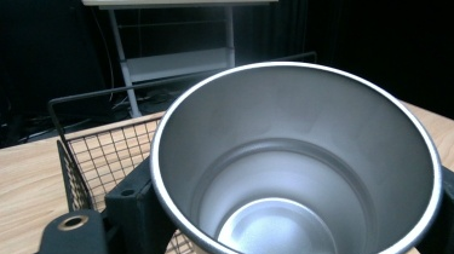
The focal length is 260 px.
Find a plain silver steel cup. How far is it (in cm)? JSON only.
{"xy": [297, 173], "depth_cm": 12.1}
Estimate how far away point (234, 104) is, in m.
0.095
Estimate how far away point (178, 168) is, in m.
0.082
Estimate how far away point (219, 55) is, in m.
1.898
